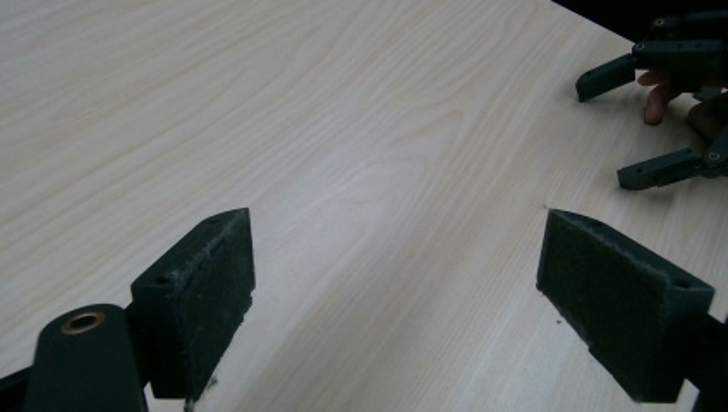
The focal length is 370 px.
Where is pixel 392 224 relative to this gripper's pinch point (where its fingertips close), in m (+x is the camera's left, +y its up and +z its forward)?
(-0.007, -0.004, 0.106)

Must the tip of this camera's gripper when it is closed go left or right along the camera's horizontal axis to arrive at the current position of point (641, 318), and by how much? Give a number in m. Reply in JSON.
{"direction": "right", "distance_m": 0.039}

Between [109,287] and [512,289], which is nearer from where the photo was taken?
[109,287]

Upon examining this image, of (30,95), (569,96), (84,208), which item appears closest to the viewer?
(84,208)

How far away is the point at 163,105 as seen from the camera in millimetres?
241

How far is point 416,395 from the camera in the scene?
0.565ft

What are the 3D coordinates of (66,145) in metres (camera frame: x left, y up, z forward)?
(0.174, 0.035, 0.216)

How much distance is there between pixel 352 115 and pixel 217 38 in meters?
0.124

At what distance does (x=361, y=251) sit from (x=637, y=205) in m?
0.198

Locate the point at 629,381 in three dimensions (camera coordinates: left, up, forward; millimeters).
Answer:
(-49, -33, 68)

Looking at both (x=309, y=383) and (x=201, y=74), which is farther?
(x=201, y=74)

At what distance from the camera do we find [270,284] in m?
0.190

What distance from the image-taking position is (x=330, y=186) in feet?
0.742

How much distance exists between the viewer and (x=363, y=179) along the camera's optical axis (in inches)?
9.14

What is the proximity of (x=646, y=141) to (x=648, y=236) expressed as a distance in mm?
93

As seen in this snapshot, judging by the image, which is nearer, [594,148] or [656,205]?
[656,205]

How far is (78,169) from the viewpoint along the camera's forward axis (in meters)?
0.209

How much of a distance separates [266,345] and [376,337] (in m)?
0.053

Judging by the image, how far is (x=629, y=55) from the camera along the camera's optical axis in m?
0.277

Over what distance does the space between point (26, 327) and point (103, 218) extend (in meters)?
0.058

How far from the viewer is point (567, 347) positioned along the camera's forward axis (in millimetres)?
194

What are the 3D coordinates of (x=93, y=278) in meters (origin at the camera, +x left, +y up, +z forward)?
(0.131, -0.036, 0.179)

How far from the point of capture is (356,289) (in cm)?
19.5

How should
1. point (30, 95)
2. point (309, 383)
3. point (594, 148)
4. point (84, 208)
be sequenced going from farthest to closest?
point (594, 148) → point (30, 95) → point (84, 208) → point (309, 383)

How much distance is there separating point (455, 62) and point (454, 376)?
24.1 cm

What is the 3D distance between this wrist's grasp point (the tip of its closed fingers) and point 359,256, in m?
0.095

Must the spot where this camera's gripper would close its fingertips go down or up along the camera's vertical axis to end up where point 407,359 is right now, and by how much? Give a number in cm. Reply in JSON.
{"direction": "down", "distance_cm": 6.8}
